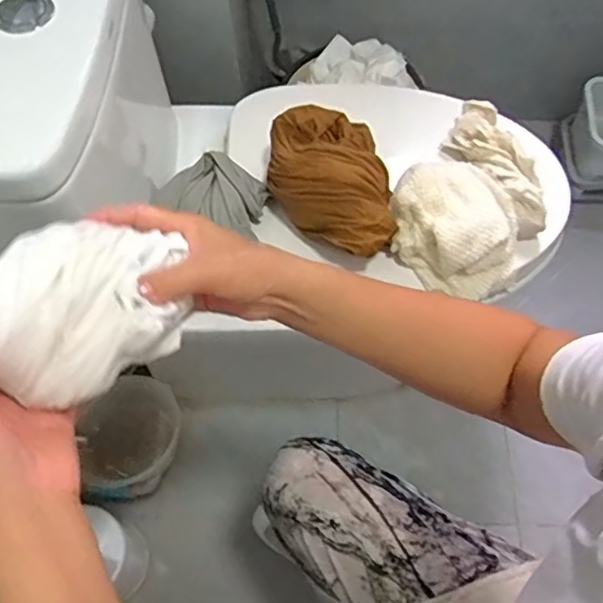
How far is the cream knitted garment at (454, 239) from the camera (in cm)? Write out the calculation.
Edges: (454, 160), (455, 297)
Actual size ≈ 16.5 cm
Size in the image = √((455 − 454)² + (297 − 160)²) = 137 px
Focal length ≈ 590 px
Depth = focal length × actual size / size in the image = 590 × 16.5 / 137 = 71.1 cm
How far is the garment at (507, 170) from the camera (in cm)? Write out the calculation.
Edges: (455, 121), (545, 227)
Actual size ≈ 17.6 cm
Size in the image = √((545 − 455)² + (227 − 121)²) = 139 px
Depth = focal length × actual size / size in the image = 590 × 17.6 / 139 = 74.7 cm
